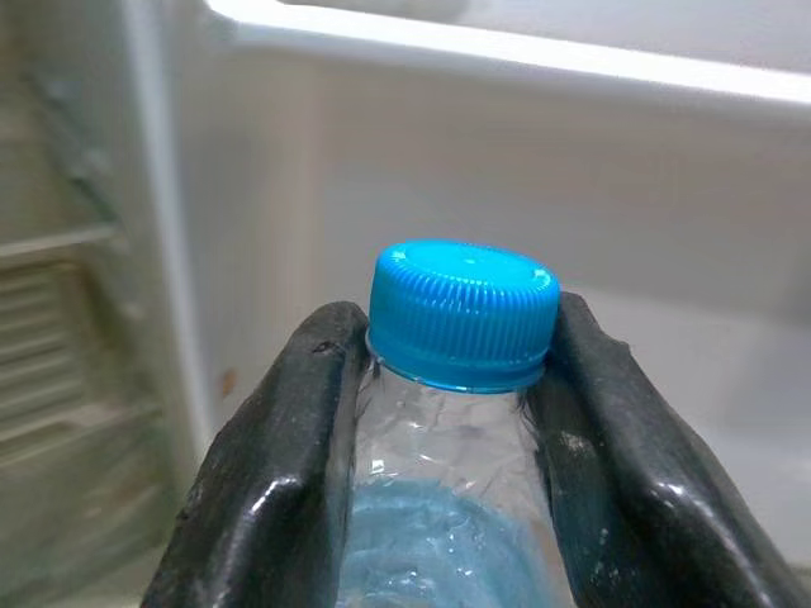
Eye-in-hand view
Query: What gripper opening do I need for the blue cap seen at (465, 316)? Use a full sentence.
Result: From the image, the width of the blue cap seen at (465, 316) is estimated at 2.9 centimetres.
